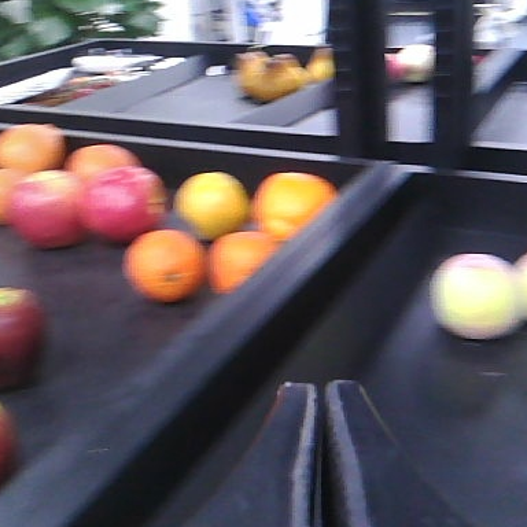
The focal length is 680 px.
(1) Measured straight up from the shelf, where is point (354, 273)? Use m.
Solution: 0.032 meters
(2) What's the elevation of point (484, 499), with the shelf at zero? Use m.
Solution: 0.000 meters
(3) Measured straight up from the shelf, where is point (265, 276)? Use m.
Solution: 0.069 meters
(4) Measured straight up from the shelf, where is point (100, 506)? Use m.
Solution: 0.065 meters
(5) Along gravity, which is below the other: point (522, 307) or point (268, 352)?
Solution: point (522, 307)
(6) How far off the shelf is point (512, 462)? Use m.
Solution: 0.000 meters
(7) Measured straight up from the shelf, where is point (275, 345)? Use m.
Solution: 0.044 meters
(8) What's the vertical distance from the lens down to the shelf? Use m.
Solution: 0.357 meters
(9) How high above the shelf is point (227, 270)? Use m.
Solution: 0.046 meters
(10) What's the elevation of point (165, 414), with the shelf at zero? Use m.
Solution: 0.074 meters
